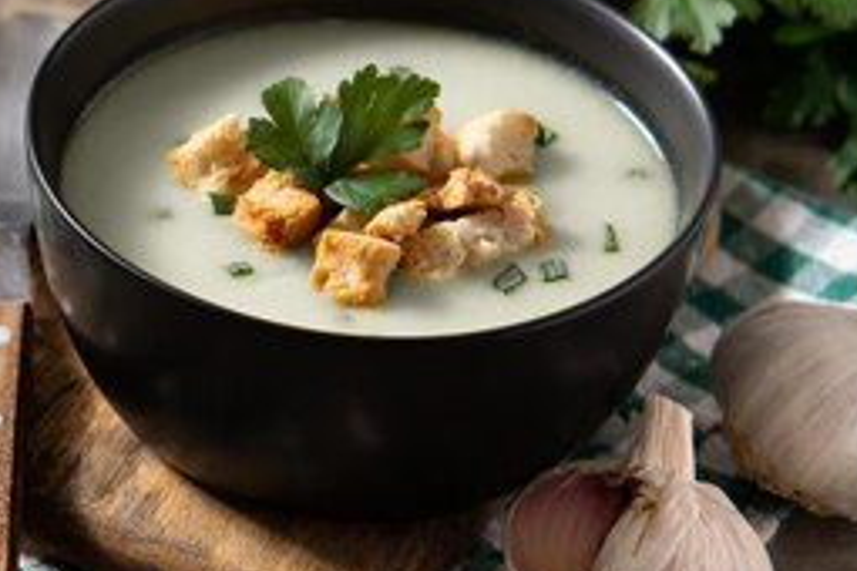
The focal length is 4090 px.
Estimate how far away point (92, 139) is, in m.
0.96
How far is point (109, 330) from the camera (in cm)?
90.6
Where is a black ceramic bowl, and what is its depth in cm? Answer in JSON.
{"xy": [344, 377], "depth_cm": 87.3}
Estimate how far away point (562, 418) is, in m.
0.89
